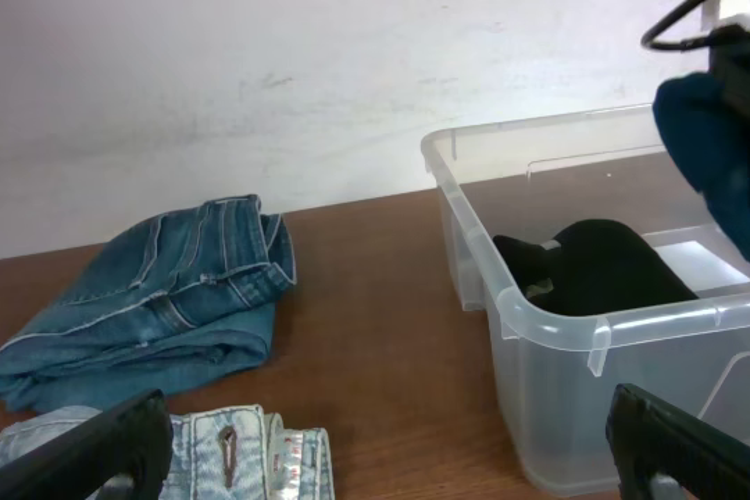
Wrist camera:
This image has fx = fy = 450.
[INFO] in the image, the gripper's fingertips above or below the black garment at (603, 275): below
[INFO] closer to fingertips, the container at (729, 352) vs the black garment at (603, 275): the container
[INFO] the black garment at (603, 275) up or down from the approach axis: down
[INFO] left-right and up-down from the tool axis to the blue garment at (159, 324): left 0.178m, down 0.128m
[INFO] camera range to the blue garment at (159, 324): 0.341m
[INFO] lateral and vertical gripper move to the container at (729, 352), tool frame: right 0.142m, down 0.048m
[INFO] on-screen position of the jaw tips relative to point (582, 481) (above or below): above
